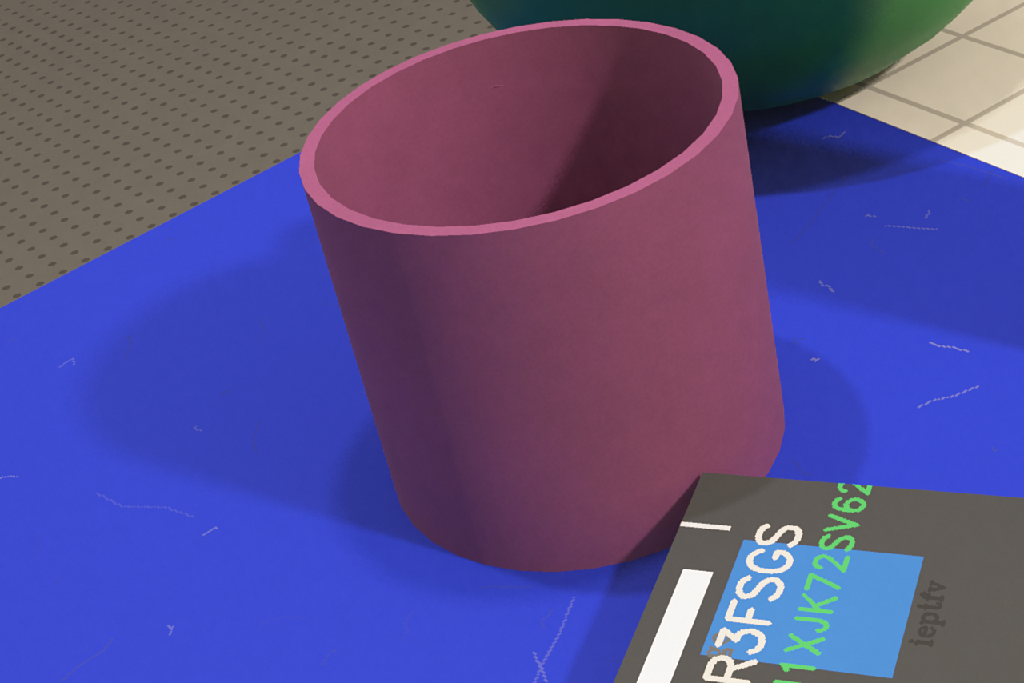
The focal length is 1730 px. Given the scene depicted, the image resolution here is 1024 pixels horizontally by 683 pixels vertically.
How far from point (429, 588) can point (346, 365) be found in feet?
0.291

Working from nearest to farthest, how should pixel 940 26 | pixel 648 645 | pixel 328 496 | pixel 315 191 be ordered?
pixel 648 645 → pixel 315 191 → pixel 328 496 → pixel 940 26

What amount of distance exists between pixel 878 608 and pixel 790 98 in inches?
7.88

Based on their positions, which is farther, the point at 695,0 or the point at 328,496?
the point at 695,0

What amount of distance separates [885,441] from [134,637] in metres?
0.159

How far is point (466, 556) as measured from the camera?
35.0cm

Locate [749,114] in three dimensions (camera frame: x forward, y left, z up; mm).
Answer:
(485, -67, 64)

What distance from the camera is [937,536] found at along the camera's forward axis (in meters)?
0.308

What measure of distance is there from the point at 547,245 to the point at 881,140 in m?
0.186

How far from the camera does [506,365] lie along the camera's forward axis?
0.314 m

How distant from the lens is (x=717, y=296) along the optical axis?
32.3 cm

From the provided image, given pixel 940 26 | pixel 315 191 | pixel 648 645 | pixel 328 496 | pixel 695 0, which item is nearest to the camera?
pixel 648 645

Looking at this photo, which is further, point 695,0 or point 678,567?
point 695,0

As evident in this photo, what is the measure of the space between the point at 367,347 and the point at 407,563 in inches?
1.92

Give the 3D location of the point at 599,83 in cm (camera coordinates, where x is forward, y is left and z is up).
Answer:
(37.0, -1.9, 5.5)

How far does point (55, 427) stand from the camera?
0.422 m

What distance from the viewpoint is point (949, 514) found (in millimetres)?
312

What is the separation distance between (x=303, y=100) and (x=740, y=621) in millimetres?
2196

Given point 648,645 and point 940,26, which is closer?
point 648,645

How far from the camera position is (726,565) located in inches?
12.30

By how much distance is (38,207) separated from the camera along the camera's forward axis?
2319 millimetres

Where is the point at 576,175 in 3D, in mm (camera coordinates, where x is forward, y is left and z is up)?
(385, -14, 37)

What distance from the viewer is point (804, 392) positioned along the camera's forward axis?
0.374 metres
